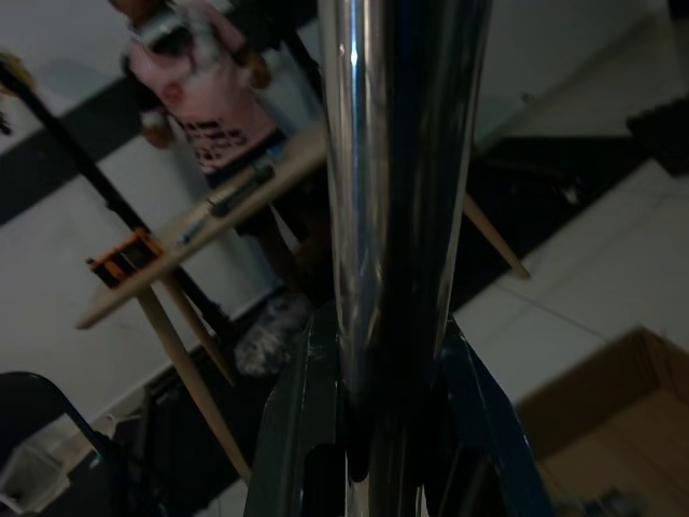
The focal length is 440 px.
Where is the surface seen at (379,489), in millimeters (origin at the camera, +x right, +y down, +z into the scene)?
(6, 42, 82)

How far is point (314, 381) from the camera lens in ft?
0.230

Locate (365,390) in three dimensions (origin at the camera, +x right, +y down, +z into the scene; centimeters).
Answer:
(0.3, 2.0, 6.9)

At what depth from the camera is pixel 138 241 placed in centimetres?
109.1

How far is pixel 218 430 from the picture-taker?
123.2 centimetres

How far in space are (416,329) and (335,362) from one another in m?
0.018

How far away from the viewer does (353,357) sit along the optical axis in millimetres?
67

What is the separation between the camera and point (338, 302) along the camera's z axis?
66mm

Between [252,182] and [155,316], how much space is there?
43.9 centimetres

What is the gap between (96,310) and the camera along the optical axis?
106.8 centimetres

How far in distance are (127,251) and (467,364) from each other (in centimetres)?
116.9

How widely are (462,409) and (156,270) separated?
111.6 centimetres

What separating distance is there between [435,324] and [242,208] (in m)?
1.091

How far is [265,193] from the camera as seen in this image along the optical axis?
43.53 inches

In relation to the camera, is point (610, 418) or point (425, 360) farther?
point (610, 418)

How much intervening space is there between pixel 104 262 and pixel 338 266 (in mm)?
1175

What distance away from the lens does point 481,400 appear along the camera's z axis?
67 mm

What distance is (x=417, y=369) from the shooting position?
6.6 cm

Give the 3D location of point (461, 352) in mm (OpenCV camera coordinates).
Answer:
(19, 15, 74)
